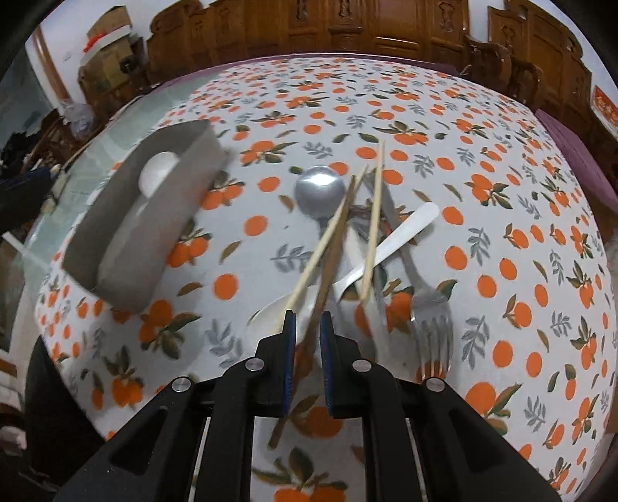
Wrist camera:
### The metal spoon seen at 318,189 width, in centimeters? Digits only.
4.0

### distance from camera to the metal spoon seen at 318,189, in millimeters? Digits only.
180

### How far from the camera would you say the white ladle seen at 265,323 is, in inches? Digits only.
6.0

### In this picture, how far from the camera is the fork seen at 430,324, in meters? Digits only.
0.126

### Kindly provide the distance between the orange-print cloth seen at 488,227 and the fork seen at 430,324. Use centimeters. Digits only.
11.8

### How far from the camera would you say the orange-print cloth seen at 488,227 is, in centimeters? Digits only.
16.6

